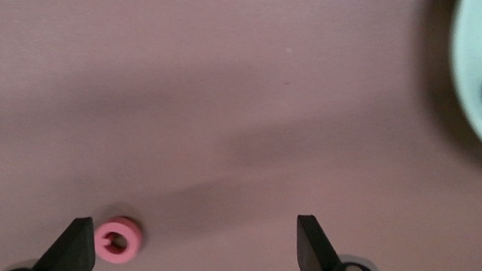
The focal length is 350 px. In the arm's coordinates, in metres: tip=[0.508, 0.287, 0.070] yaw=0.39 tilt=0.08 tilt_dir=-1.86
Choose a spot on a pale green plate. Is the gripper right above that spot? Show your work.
Pale green plate: pixel (477, 35)
Going straight down, the gripper lands at: (207, 164)
Gap right in the image: about 0.166 m
Gap up in the image: about 0.086 m
Image right, in the arm's axes = (cos(yaw), sin(yaw)) = (cos(0.39), sin(0.39)) = (0.925, 0.380)
Image up, in the arm's axes = (-sin(yaw), cos(yaw)) = (-0.380, 0.925)
Move = gap right * image right + gap up * image up = 0.166 * (0.925, 0.380) + 0.086 * (-0.380, 0.925) = (0.121, 0.143) m
Goal = tip + move = (0.508, 0.287) + (0.121, 0.143) = (0.629, 0.430) m
Length of the move = sqrt(0.121^2 + 0.143^2) = 0.187 m
Lined up (within 0.02 m)? 0.187 >= 0.02, so no
